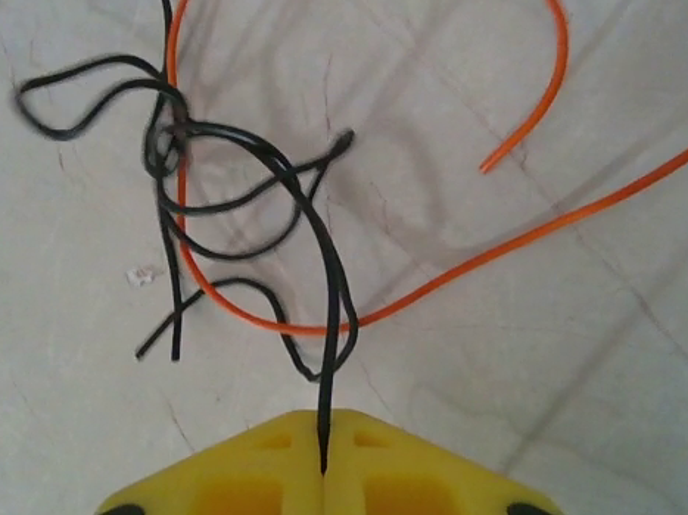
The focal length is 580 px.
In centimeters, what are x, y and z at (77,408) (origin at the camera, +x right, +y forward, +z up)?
(-7.1, 15.1, -4.0)

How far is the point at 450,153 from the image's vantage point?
0.114m

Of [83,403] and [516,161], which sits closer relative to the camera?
[516,161]

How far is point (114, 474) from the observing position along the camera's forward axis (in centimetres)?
14.9

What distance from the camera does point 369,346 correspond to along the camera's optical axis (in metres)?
0.123

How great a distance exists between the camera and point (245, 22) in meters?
0.127

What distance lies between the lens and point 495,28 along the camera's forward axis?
0.109 m

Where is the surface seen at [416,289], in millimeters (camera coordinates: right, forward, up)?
(14, 119, -6)

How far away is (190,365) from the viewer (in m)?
0.138

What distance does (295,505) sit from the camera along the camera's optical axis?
66 mm

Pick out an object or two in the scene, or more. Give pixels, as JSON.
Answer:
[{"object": "orange cable", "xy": [514, 240]}]

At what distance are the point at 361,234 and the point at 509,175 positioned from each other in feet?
0.103

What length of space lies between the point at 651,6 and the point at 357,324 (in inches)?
3.14

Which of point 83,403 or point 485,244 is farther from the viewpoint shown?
point 83,403

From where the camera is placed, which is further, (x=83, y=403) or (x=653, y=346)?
(x=83, y=403)

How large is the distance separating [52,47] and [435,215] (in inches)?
4.34

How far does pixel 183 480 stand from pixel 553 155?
3.27 inches

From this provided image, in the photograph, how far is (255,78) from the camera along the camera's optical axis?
12.7cm
